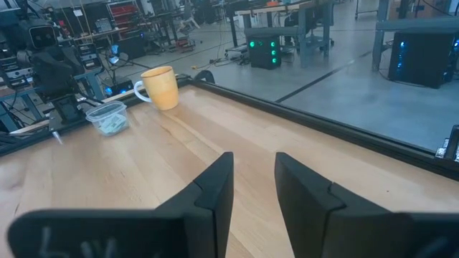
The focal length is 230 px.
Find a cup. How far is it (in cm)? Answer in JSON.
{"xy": [158, 82], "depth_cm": 59.5}
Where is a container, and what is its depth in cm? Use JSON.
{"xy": [107, 115], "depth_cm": 54.3}
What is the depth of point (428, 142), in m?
1.65
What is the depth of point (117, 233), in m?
0.03
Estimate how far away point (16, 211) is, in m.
0.39
